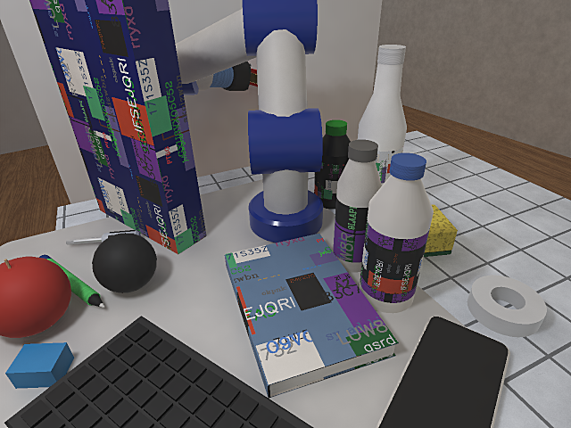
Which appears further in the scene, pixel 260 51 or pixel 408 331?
pixel 260 51

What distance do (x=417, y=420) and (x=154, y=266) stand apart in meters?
0.298

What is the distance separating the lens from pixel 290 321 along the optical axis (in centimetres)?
36.5

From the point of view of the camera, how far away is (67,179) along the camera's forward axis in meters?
0.759

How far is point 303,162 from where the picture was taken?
1.477 ft

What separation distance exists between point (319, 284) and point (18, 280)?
0.290 meters

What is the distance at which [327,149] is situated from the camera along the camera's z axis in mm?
527

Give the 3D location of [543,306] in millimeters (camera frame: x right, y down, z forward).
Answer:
(258, 92, 376)

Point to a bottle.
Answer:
[332,162]

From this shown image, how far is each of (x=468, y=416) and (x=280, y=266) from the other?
0.227 metres

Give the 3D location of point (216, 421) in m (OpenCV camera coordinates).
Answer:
(-0.053, 0.159, 0.289)

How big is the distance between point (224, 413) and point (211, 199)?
36.4cm

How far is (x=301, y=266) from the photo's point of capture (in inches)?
17.05

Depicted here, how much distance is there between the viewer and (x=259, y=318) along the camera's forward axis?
0.368 metres

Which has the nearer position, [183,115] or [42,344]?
[42,344]

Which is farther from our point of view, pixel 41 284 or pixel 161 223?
pixel 161 223

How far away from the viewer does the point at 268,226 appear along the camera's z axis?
48.6cm

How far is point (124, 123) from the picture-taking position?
420 millimetres
